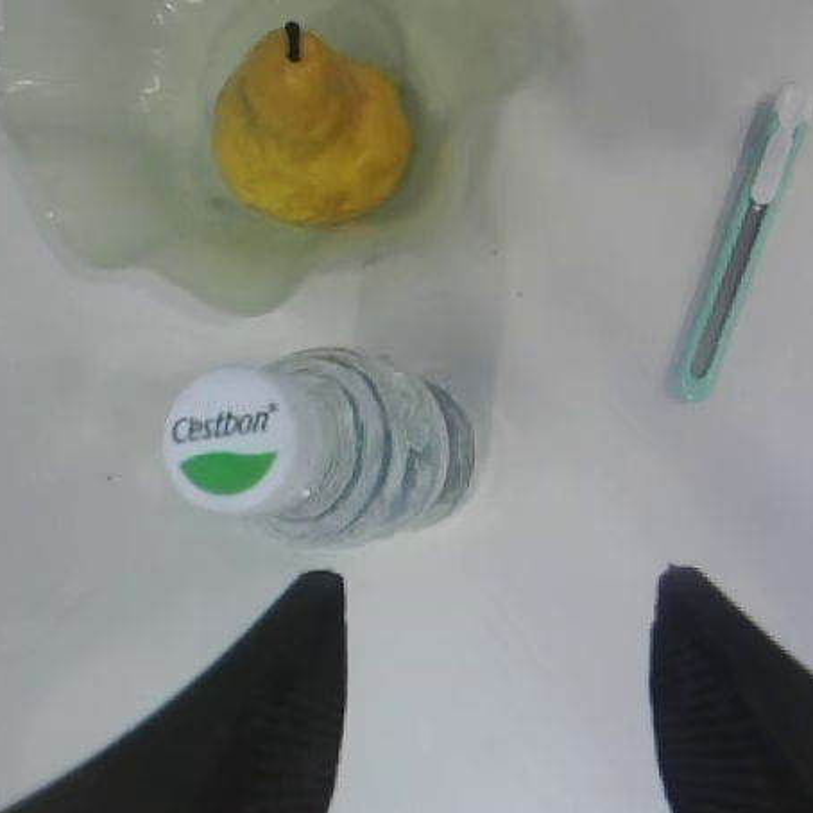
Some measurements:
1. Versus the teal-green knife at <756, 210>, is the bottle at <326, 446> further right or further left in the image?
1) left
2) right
1
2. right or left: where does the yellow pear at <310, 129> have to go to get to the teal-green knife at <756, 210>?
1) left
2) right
2
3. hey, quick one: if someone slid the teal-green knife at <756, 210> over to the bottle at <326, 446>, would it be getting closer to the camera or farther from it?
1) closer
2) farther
1
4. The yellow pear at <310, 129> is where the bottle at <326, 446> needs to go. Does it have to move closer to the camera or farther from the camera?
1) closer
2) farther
2
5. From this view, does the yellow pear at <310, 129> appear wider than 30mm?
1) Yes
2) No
1
